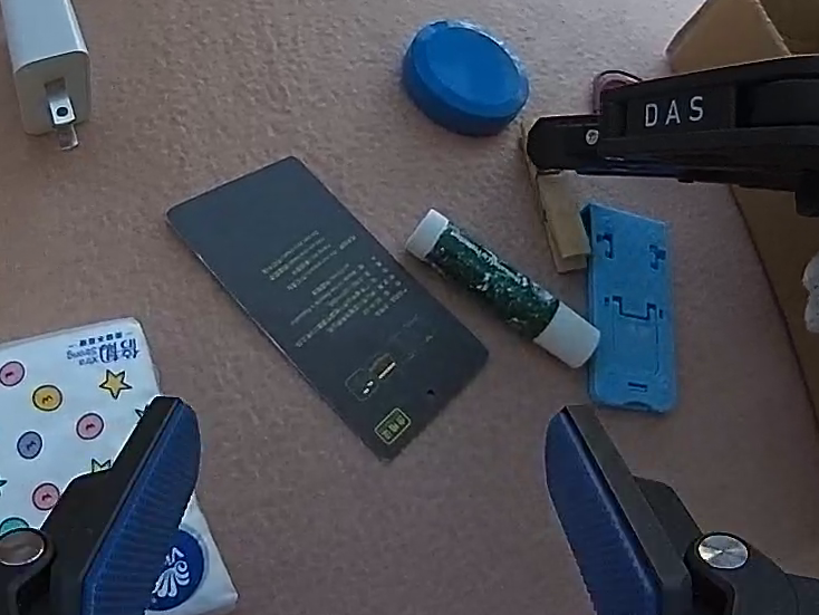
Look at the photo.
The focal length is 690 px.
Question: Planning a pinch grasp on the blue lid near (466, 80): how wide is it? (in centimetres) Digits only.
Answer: 4.8

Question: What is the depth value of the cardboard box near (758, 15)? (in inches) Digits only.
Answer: 10.2

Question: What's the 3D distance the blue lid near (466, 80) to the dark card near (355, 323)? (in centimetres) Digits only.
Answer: 10.2

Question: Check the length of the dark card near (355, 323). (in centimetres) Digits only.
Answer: 9.7

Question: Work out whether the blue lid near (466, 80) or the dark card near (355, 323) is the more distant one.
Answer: blue lid

